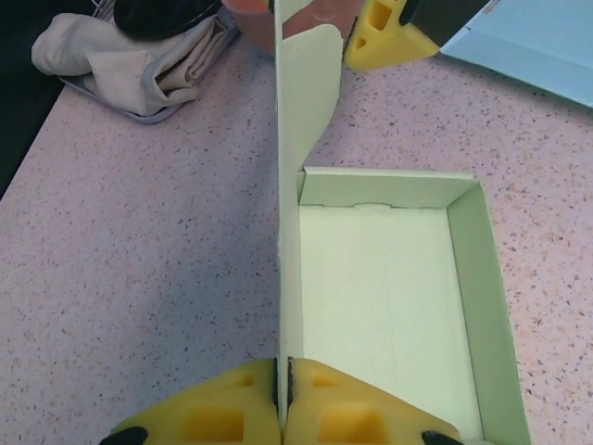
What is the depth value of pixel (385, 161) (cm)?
32.3 cm or so.
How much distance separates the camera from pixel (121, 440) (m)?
Roughly 0.059 m from the viewpoint.
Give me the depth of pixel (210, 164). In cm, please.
Maybe 37.8 cm.
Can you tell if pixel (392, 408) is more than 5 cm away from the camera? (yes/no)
Yes.
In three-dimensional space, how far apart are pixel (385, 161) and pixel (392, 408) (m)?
Close to 0.270 m.
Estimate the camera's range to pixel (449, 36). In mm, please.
Roughly 193 mm.
